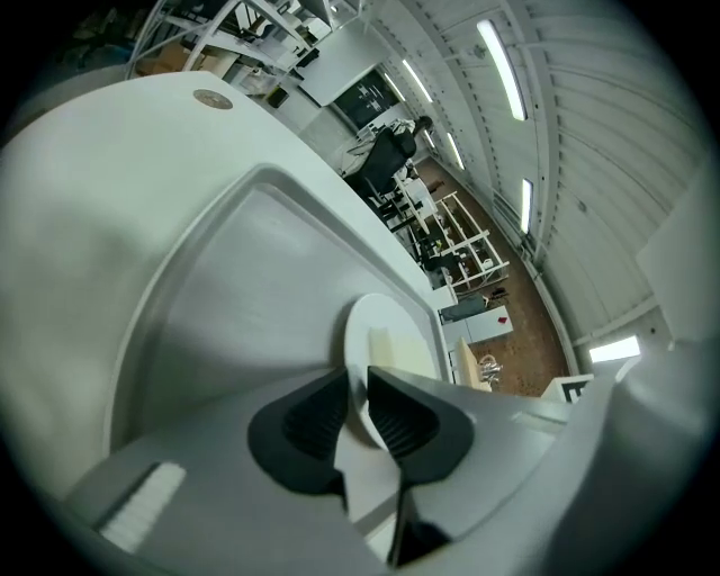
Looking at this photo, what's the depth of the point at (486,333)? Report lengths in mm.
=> 2451 millimeters
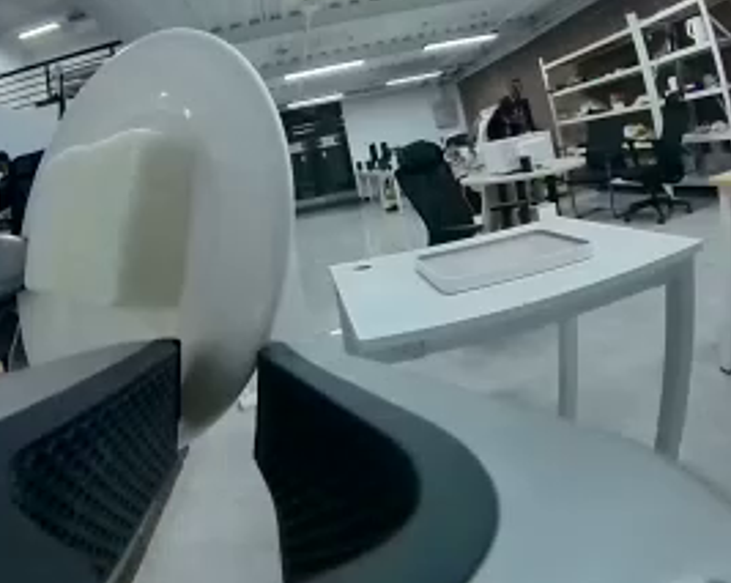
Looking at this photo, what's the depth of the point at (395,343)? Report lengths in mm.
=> 715 millimeters
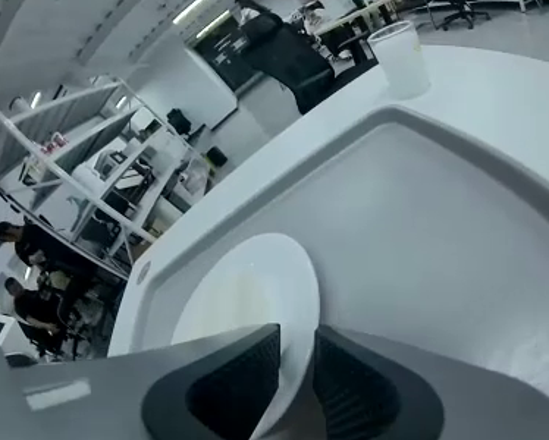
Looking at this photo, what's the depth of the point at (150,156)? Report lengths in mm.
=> 2309 millimeters
